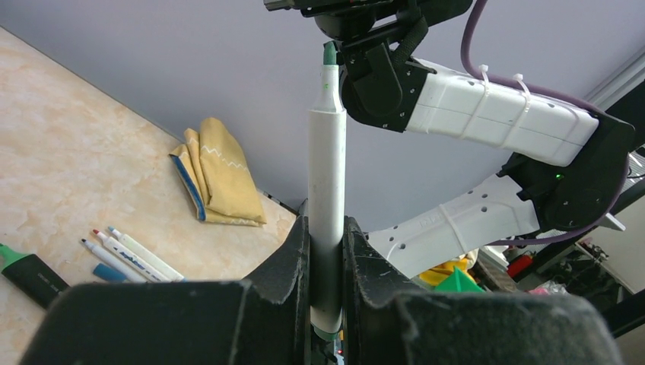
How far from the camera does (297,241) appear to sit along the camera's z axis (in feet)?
0.36

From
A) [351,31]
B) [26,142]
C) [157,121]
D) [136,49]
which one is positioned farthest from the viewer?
[157,121]

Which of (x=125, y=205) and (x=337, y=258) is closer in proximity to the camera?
(x=337, y=258)

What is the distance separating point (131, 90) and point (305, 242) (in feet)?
2.24

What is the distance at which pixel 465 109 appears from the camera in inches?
11.42

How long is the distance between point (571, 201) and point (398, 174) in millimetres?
397

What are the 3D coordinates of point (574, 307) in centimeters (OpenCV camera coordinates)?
(2.5, 1.3, 3.3)

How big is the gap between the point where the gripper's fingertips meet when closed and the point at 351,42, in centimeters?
16.9

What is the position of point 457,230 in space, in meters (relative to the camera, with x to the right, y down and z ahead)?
(0.149, 0.055, 0.377)

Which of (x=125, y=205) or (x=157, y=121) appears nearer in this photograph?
(x=125, y=205)

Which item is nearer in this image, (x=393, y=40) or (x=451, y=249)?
(x=393, y=40)

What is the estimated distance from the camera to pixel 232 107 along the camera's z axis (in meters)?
0.65

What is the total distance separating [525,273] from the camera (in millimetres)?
4246

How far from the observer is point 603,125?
304mm

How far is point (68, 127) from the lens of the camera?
1.514 feet

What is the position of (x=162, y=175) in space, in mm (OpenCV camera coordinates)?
(-259, -11, 513)

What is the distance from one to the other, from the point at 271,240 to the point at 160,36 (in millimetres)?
423

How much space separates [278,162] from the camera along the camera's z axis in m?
0.71

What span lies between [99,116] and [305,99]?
1.141 ft

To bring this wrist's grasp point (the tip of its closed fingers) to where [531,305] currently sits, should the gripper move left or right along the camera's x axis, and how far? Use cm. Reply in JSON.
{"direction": "right", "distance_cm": 2.1}

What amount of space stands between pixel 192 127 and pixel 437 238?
0.53 m

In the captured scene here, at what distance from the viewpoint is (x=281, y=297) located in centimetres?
6.4

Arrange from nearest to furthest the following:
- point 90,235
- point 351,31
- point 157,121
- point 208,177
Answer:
point 351,31, point 90,235, point 208,177, point 157,121

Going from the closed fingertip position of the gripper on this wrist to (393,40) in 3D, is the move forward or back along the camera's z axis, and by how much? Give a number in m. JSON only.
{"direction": "forward", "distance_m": 0.106}

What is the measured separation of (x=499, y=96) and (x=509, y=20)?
37.5cm

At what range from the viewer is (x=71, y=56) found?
2.011ft

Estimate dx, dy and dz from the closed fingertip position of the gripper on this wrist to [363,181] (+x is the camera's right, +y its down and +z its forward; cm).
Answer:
(7.9, -2.2, 57.7)
